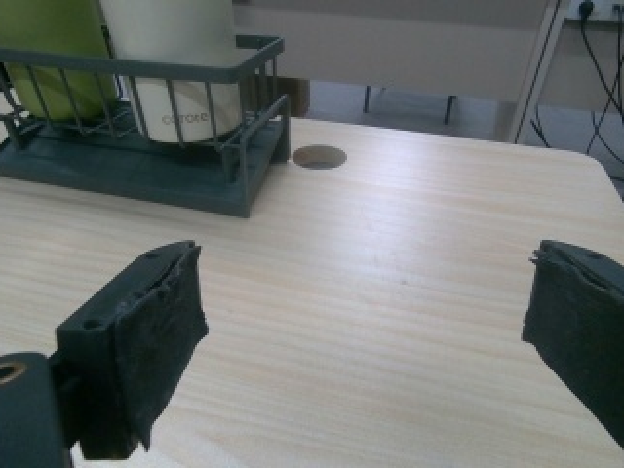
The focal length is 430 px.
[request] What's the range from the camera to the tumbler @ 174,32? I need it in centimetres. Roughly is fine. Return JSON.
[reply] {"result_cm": 26}
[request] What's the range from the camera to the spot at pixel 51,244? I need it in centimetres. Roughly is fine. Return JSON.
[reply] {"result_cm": 28}
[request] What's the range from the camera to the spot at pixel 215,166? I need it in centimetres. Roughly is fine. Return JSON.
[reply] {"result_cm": 33}
